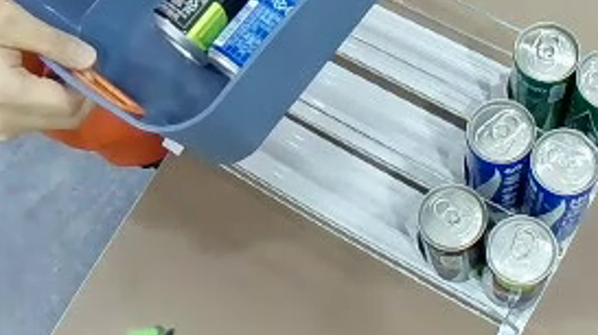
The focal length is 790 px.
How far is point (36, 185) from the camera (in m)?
1.731
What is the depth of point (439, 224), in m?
0.568
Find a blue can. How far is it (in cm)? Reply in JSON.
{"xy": [566, 163], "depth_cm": 56.1}
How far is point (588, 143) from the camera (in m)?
0.567
